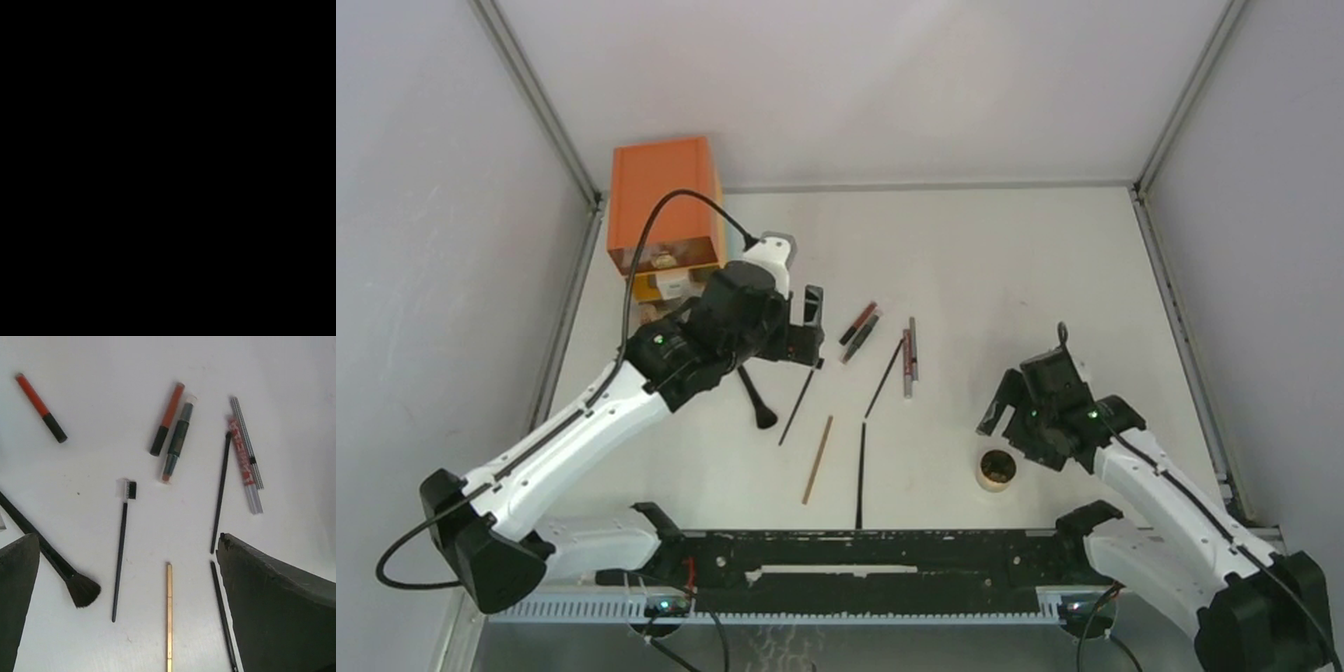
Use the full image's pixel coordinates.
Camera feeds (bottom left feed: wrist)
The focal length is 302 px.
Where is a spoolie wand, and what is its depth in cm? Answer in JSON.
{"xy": [121, 547], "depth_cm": 37.7}
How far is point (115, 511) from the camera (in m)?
0.38
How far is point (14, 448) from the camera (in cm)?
38.2
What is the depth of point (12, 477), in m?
0.38
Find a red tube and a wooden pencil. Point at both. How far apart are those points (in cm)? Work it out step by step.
Red tube: at (40, 406), depth ≈ 38.1 cm
Wooden pencil: at (169, 616), depth ≈ 37.2 cm
Gap in the image plane ≈ 31.0 cm
Depth gap = 38.1 - 37.2 = 0.9 cm
Total distance = √(gap in the image plane² + depth gap²) = √(31.0² + 0.9²) = 31.0 cm
